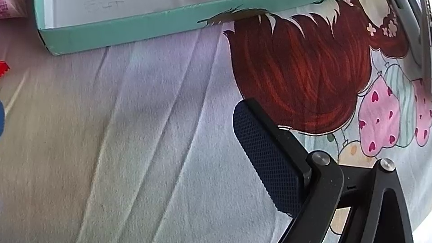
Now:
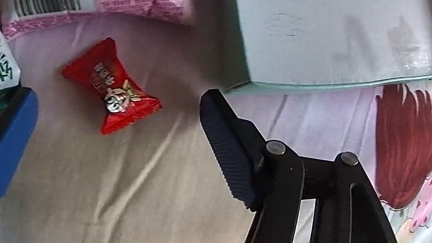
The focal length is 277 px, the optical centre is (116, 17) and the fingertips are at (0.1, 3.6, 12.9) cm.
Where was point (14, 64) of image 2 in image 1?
out of view
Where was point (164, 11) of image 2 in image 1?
out of view
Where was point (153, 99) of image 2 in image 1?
[2, 63]
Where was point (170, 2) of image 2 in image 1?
out of view
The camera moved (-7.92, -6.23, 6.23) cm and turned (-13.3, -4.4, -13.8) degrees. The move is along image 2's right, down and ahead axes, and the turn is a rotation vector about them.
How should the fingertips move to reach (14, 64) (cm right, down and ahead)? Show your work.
In image 1: out of view, so can't triangulate
Depth by eye ≈ 11.9 cm
Right of the camera ≈ -4.7 cm
Down from the camera ≈ 2.1 cm
Offset = (right, down, depth) - fingertips = (-4.7, 2.1, 11.9) - (0.1, 3.6, 12.9) = (-4.8, -1.5, -1.0) cm
Would closing now pinch that exact spot? maybe
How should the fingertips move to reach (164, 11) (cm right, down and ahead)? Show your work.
In image 1: out of view, so can't triangulate
Depth by eye ≈ 11.6 cm
Right of the camera = (x - centre x) × depth / focal length = (164 - 116) × 11.6 / 277 = 2.0 cm
Down from the camera = (y - centre y) × depth / focal length = (11 - 17) × 11.6 / 277 = -0.3 cm
Offset = (right, down, depth) - fingertips = (2.0, -0.3, 11.6) - (0.1, 3.6, 12.9) = (1.9, -3.9, -1.3) cm
Would closing now pinch that exact spot? no
